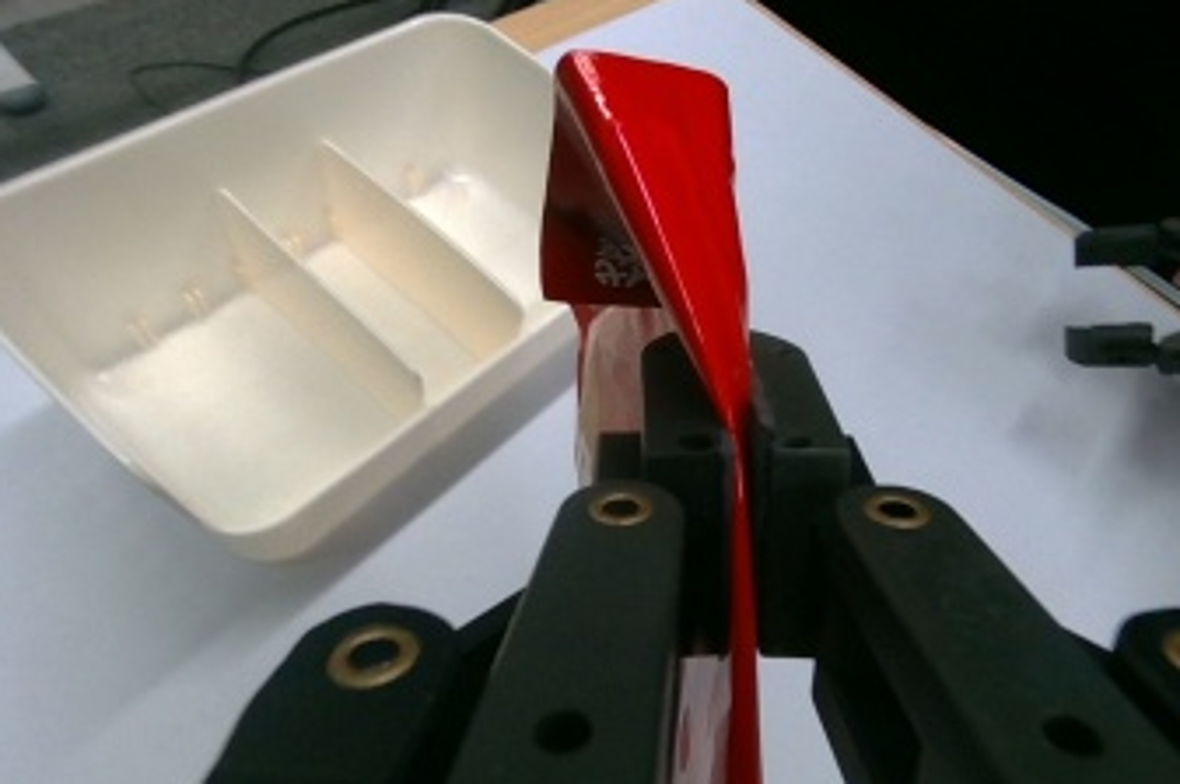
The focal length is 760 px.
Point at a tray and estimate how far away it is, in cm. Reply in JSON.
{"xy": [33, 278], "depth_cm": 27.7}
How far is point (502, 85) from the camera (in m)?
0.370
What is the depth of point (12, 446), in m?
0.302
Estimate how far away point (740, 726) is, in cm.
8.5
